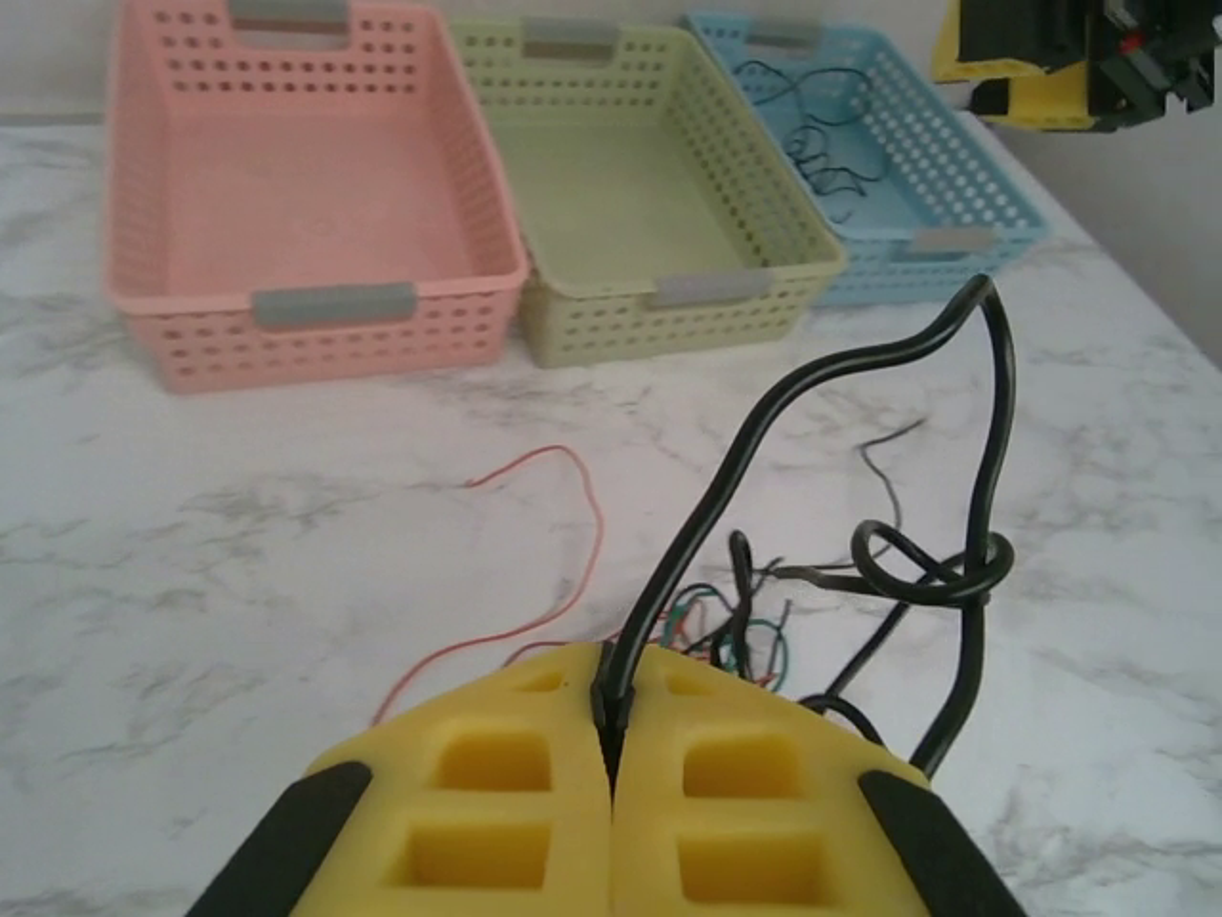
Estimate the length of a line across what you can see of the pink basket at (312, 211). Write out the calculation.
True size ≈ 21.2 cm
Opposite edges: (109, 195), (508, 195)
Apparent size = 508 − 109 = 399 px
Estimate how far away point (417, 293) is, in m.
0.39
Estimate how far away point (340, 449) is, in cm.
42.2
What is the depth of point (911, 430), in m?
0.53
